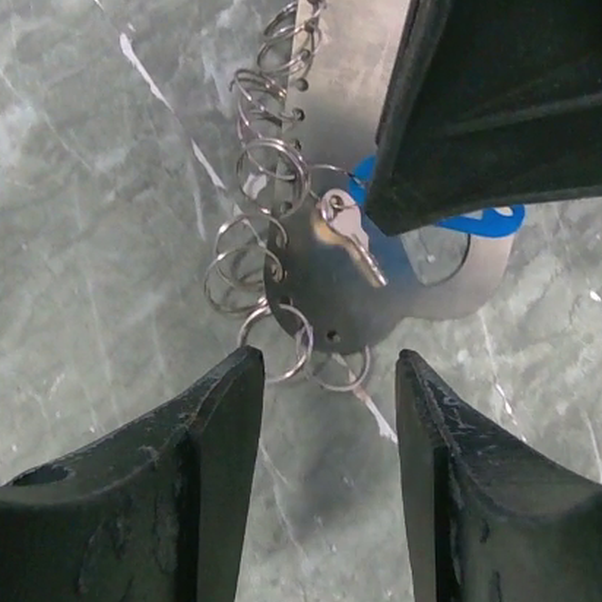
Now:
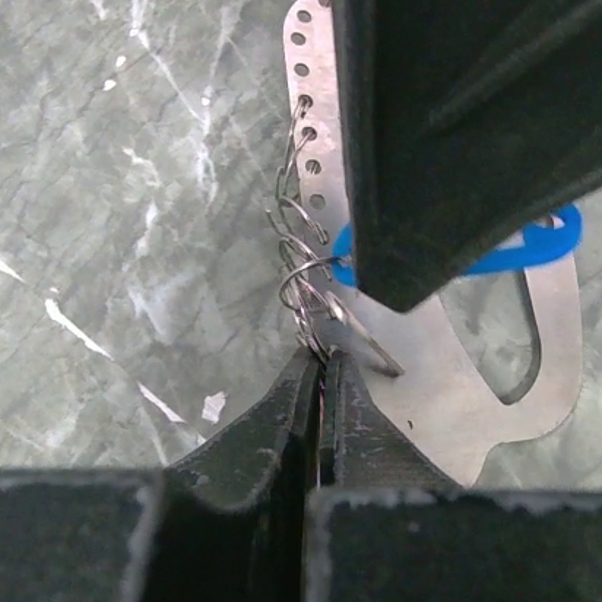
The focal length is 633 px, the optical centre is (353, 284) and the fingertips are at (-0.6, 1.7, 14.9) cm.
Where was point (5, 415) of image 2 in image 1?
[60, 126]
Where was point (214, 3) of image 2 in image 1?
out of view
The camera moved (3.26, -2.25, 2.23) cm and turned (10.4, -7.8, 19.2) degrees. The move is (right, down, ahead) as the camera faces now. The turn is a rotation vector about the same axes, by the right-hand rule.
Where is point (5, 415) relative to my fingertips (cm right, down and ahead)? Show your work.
In image 1: (60, 126)
Lens distortion: small
Without the rotation = (60, 126) rotated by (-10.4, 7.8, -19.2) degrees = (147, 331)
Parallax in x = 147 − 5 = 142 px
Pixels from centre = 147 − 353 = -206 px
Depth = (focal length × move right − pixels from centre × move ahead) ÷ parallax = (633 × 3.26 − (-206) × 2.23) ÷ 142 = (2063.58 − (-459.38)) ÷ 142 = 2522.96 ÷ 142 = 17.8 cm
Right of the camera = (x − centre x) × depth ÷ focal length = (5 − 353) × 17.8 ÷ 633 = -9.8 cm
Down from the camera = (y − centre y) × depth ÷ focal length = (415 − 284) × 17.8 ÷ 633 = 3.7 cm
From the fingertips = (right, down, depth) − fingertips = (-9.8, 3.7, 17.8) − (-0.6, 1.7, 14.9) = (-9.2, 2.0, 2.9) cm
Would closing now pinch that exact spot? no
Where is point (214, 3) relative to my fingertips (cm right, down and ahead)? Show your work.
In image 1: out of view, so can't triangulate
Estimated depth ≈ 23.2 cm
Right of the camera = (x − centre x) × depth ÷ focal length = (214 − 353) × 23.2 ÷ 633 = -5.1 cm
Down from the camera = (y − centre y) × depth ÷ focal length = (3 − 284) × 23.2 ÷ 633 = -10.3 cm
From the fingertips = (right, down, depth) − fingertips = (-5.1, -10.3, 23.2) − (-0.6, 1.7, 14.9) = (-4.5, -12.0, 8.3) cm
Would closing now pinch that exact spot? no
